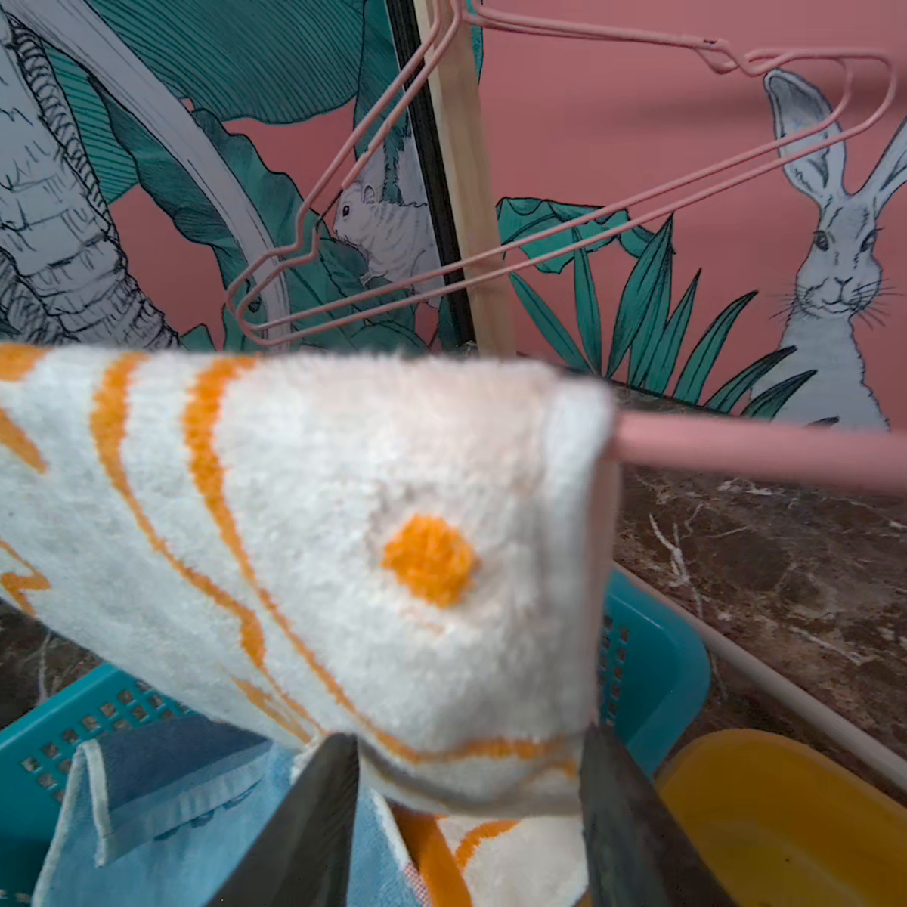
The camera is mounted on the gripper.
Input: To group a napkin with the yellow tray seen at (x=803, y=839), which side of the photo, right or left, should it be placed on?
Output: right
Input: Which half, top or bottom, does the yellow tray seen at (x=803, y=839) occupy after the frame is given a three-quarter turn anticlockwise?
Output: bottom
